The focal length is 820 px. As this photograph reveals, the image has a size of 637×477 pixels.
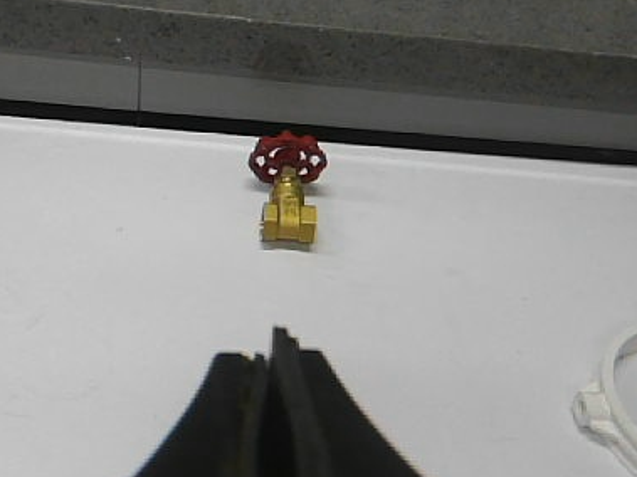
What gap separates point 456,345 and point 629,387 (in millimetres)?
96

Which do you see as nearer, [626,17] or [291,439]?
[291,439]

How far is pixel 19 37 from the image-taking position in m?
0.546

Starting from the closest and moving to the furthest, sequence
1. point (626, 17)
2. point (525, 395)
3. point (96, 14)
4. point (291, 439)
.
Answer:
point (291, 439), point (525, 395), point (96, 14), point (626, 17)

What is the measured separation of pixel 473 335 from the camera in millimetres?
489

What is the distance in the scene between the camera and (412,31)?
0.561 m

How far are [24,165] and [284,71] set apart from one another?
0.190 meters

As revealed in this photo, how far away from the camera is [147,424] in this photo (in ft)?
1.341

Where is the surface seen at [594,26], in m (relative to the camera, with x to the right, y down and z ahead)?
(0.196, -0.152, 0.603)

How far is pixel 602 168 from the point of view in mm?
641

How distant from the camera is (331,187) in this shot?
578 mm

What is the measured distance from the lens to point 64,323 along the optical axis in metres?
0.448

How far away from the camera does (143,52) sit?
55.7 centimetres

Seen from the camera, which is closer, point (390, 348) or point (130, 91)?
point (390, 348)

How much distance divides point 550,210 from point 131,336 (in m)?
0.309

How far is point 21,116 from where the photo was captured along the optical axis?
1.937 feet

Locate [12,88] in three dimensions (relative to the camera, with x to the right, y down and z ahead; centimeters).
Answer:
(-22.0, -10.8, 57.9)

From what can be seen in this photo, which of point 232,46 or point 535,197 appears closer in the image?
point 232,46

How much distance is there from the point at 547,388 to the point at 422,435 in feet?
0.272

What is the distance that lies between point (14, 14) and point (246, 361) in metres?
0.484

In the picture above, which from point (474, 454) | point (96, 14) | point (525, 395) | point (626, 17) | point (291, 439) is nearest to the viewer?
point (291, 439)

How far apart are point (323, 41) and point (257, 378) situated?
1.538 ft

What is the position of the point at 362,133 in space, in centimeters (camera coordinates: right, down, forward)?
(3.3, -7.9, 62.3)
